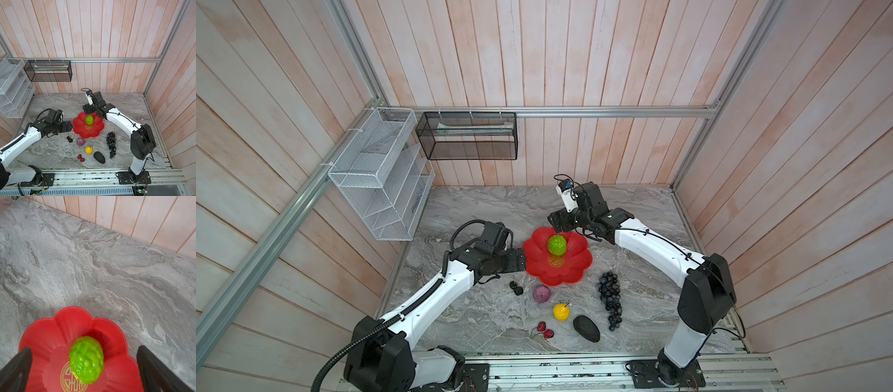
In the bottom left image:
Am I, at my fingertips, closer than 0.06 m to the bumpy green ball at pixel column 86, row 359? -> no
